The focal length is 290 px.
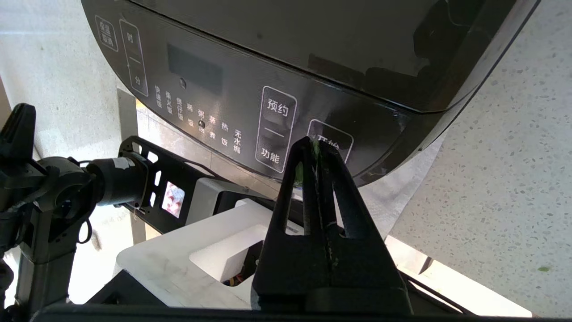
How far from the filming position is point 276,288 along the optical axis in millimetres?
73

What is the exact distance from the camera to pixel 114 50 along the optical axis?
202mm

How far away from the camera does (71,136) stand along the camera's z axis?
2.469 feet

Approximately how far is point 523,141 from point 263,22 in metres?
0.268

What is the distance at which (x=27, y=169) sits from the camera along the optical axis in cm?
39.2

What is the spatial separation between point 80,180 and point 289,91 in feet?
1.495

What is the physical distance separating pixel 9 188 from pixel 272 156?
42.0cm

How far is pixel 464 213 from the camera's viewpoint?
0.310 metres

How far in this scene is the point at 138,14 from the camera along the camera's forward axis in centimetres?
17.2

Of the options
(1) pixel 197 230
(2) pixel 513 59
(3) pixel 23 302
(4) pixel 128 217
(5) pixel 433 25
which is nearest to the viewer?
(5) pixel 433 25

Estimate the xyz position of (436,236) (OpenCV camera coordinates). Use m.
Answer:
(0.173, 0.088, 0.334)

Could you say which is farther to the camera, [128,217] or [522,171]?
[128,217]

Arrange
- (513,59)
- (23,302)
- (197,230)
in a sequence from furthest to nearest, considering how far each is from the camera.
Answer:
(23,302) → (197,230) → (513,59)

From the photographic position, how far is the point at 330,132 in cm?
13.3

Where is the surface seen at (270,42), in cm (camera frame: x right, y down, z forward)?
(-0.8, -5.5, 13.2)

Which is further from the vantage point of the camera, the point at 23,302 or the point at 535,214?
the point at 23,302

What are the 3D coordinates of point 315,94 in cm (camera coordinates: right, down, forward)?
(1.2, -3.0, 13.0)

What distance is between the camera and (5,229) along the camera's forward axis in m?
0.401

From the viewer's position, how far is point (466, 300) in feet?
1.152

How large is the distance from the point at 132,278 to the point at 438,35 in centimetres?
26.8

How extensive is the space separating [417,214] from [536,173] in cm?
11.8

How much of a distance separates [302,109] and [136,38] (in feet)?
0.410

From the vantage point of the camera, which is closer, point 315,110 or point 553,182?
point 315,110
